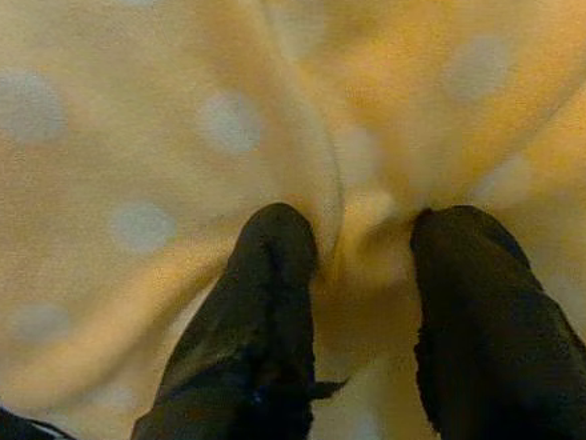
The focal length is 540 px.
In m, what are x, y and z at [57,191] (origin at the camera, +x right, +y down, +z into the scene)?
(-0.042, -0.005, 0.099)

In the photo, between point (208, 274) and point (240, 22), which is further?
point (208, 274)

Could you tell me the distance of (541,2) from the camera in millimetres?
74

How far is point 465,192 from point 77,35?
68mm

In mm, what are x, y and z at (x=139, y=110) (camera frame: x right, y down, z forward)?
(-25, -18, 89)

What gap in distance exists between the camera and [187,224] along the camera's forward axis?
3.95 inches

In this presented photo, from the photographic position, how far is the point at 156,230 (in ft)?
0.332

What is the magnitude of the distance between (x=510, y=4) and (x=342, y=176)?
37 mm

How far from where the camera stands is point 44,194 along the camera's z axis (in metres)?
0.100

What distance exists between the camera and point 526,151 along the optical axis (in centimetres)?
8.7

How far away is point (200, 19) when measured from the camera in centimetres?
8.1

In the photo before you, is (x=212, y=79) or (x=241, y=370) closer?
(x=241, y=370)

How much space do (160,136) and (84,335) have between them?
0.045 meters

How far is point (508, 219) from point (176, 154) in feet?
0.192

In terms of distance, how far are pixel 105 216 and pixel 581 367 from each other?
0.264 ft

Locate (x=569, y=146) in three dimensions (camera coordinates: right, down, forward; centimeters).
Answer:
(4.5, -1.2, 8.4)

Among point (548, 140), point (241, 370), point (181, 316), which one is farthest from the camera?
point (181, 316)

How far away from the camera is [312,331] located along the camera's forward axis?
79mm

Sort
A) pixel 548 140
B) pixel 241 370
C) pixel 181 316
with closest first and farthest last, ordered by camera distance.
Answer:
pixel 241 370 → pixel 548 140 → pixel 181 316

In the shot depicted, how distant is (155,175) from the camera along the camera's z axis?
9.5 cm

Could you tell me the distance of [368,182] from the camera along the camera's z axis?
0.297 feet

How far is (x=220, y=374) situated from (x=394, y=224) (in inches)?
1.70
